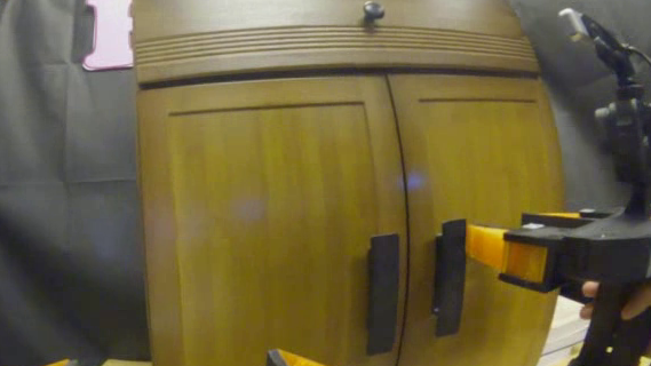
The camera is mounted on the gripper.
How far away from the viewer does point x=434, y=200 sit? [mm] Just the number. 429
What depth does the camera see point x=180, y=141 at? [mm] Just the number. 369
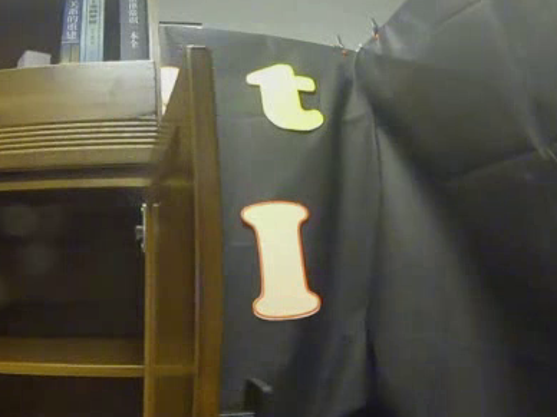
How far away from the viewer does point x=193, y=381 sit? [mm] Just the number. 179
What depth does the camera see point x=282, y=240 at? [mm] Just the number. 1190
